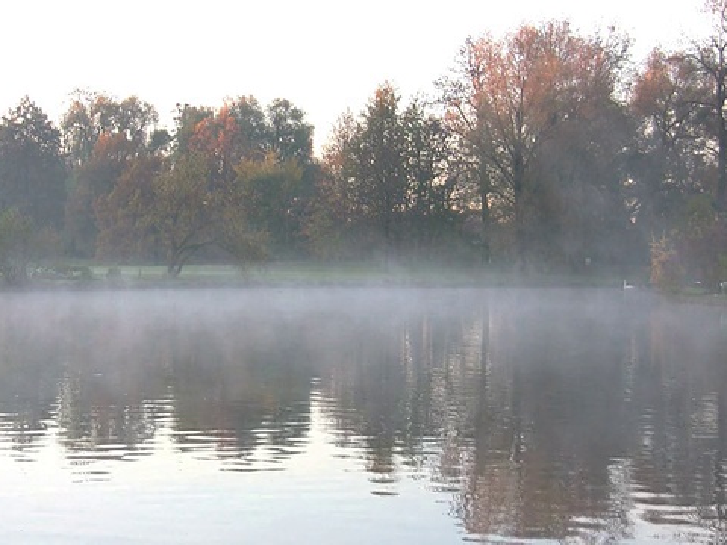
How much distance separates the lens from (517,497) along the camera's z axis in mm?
13312

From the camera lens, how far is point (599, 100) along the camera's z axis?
64440 millimetres

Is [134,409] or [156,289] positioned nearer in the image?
[134,409]

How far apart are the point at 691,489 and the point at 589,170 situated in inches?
2099

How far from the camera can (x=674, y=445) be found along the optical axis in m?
16.8

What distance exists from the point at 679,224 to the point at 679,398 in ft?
138

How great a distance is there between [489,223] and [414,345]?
38.0 meters

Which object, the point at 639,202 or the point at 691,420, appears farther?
the point at 639,202

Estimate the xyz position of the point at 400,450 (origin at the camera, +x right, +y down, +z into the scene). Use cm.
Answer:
(49, 235, 1633)

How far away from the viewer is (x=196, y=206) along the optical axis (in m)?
65.9

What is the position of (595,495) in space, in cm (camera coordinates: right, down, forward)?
(252, 243, 1339)

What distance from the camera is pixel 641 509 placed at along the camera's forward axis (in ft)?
41.8

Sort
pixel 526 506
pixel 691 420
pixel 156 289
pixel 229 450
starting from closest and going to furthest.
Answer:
pixel 526 506 → pixel 229 450 → pixel 691 420 → pixel 156 289

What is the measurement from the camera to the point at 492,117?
6447 cm

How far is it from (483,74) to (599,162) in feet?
25.3

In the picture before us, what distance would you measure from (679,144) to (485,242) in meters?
12.9

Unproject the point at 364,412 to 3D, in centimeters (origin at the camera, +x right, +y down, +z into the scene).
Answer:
(1, 227, 1995)

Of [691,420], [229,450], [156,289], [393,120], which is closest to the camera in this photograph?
[229,450]

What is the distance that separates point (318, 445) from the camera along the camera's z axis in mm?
16613

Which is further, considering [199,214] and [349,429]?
[199,214]

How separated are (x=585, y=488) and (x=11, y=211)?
48495 millimetres

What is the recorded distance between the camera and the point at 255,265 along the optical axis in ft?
220

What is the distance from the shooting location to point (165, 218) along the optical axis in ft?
215
